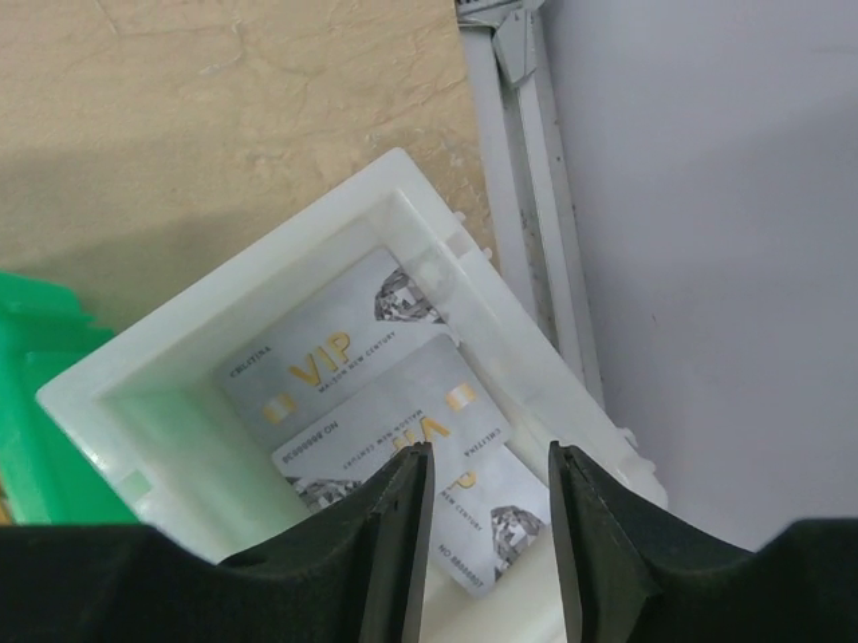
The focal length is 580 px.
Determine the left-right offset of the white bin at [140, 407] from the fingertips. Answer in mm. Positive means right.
-101

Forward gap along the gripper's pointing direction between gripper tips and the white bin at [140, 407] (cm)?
2.5

